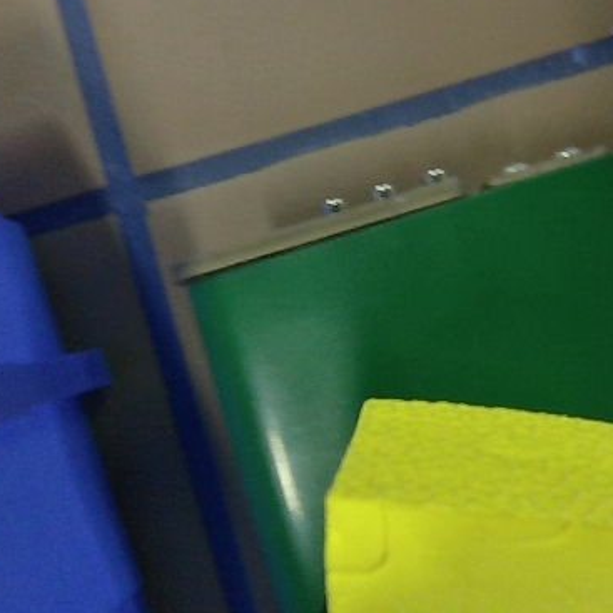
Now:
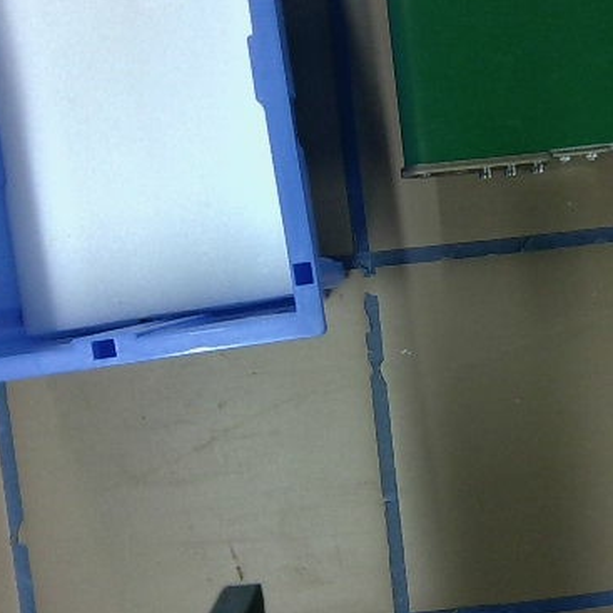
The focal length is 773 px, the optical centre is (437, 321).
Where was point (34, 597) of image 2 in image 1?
out of view
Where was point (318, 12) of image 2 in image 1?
[161, 431]
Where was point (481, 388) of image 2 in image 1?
out of view
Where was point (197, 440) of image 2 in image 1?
out of view
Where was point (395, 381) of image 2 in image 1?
out of view
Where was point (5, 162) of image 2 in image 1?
out of view
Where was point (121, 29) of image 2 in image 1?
out of view
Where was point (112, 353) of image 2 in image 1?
out of view
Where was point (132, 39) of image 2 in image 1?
out of view
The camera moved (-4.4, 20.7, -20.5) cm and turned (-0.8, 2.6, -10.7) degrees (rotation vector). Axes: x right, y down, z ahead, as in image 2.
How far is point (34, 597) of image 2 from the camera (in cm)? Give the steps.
Same point in image 1: out of view, so can't triangulate
Depth by eye: about 50.1 cm
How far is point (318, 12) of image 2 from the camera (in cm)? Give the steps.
Same point in image 1: (161, 431)
Lens distortion: small
Without the rotation = (161, 431) rotated by (0.8, -2.6, 10.7) degrees = (106, 365)
Shift in y = 365 - 12 = 353 px
Pixels from centre = 365 - 321 = 44 px
Depth = (focal length * move down - pixels from centre * move ahead) / shift = (773 * 20.7 - 44 * (-20.5)) / 353 = (16001.1 - (-902)) / 353 = 16903.1 / 353 = 47.9 cm
